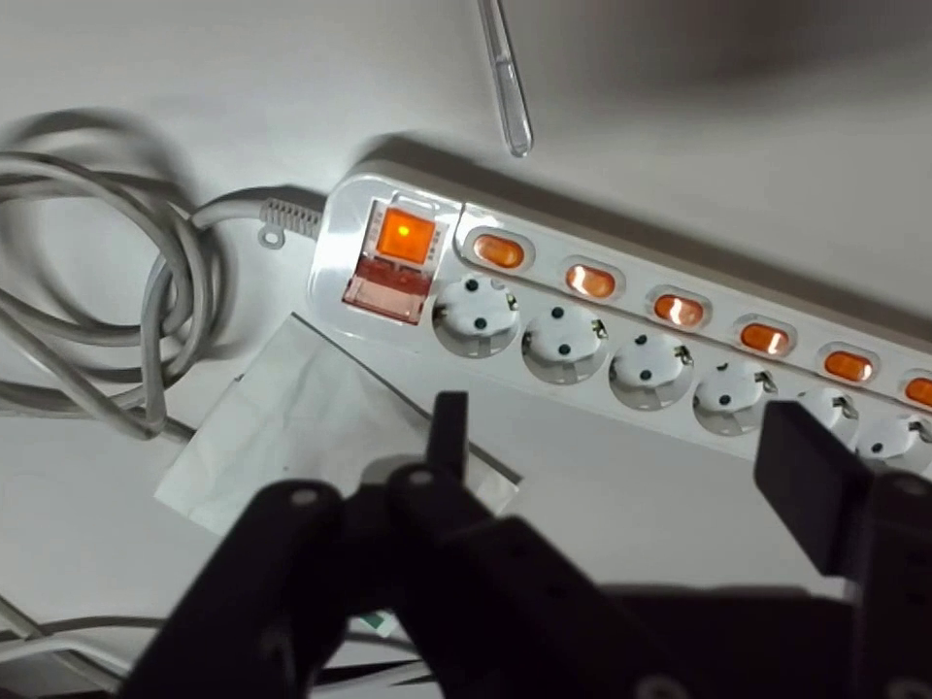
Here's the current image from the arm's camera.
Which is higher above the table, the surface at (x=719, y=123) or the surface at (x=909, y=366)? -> The surface at (x=909, y=366).
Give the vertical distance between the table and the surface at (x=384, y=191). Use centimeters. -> Approx. 3.6 cm.
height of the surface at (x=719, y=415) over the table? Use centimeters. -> Approx. 2.5 cm.
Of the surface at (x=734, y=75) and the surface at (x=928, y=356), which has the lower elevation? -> The surface at (x=734, y=75).
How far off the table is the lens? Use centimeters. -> Approx. 33.3 cm.
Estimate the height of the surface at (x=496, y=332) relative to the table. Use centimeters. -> Approx. 2.4 cm.
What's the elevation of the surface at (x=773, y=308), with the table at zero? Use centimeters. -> Approx. 3.5 cm.
